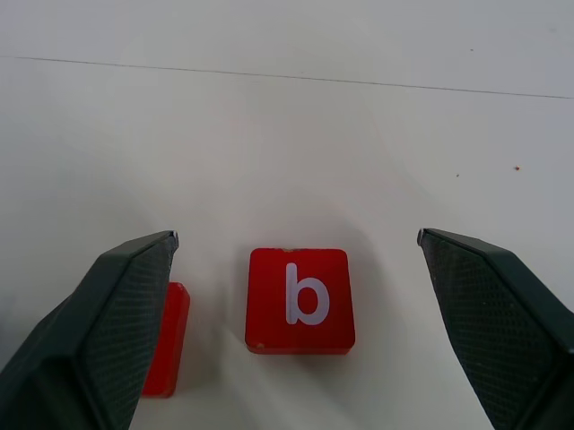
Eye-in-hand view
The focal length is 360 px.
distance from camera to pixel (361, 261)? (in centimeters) 12.6 cm
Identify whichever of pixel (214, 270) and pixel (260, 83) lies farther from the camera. pixel (260, 83)
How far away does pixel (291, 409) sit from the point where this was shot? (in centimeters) 10.3 cm
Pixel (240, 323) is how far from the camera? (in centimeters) 11.5 cm
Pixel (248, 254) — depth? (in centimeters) 12.7 cm
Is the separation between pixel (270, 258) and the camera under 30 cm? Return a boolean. true
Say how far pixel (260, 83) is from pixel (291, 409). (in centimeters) 15.0 cm
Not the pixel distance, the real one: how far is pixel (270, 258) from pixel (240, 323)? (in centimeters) 2.4 cm
